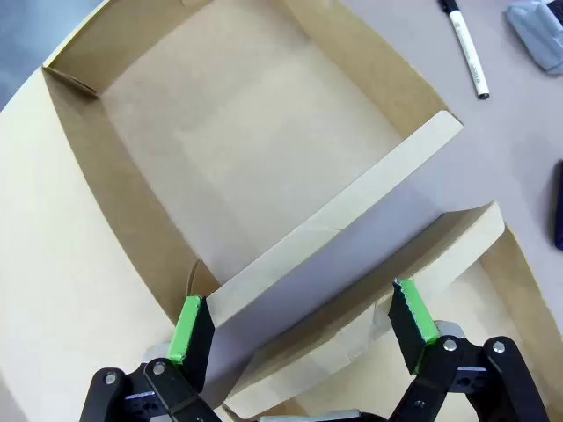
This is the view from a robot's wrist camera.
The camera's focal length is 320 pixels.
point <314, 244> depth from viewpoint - 15 cm.
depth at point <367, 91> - 23 cm.
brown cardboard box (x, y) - <114, 176>
